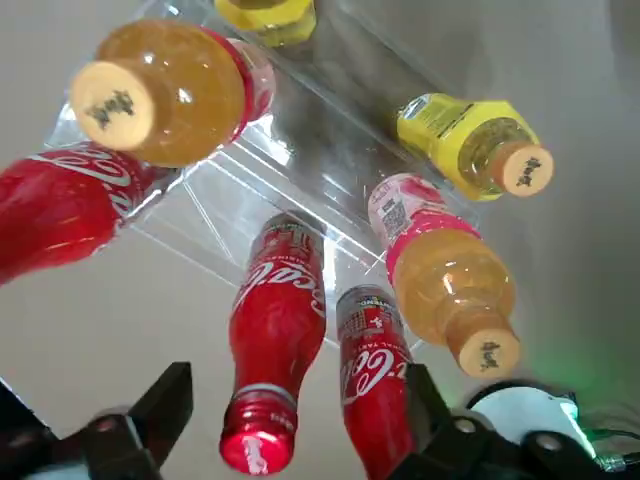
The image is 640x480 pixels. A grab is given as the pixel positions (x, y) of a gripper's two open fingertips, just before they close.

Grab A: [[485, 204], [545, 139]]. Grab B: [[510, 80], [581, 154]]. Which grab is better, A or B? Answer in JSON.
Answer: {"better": "A", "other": "misses"}

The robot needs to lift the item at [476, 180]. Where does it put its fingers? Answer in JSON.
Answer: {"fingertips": [[472, 208], [548, 125]]}

